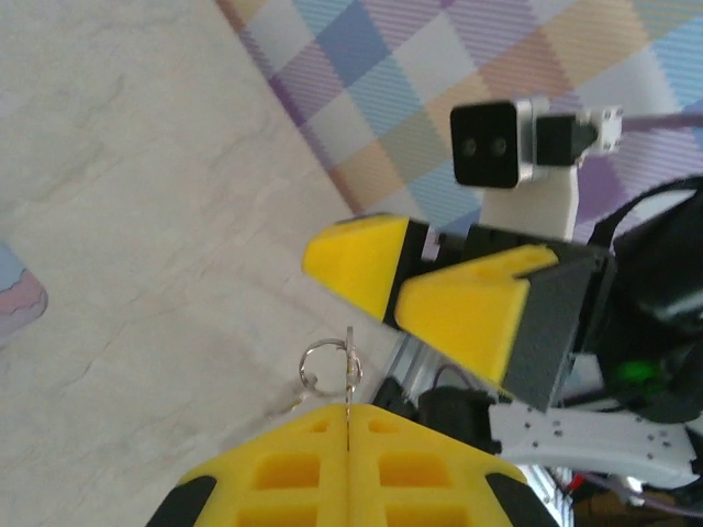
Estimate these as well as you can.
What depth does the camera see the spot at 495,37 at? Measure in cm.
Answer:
56.3 cm.
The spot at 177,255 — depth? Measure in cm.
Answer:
41.4 cm.
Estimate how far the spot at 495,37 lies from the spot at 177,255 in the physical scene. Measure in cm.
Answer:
48.6 cm.
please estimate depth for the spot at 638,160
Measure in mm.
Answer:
548 mm.
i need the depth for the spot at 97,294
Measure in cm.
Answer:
34.3 cm.
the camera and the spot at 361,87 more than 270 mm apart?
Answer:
Yes.
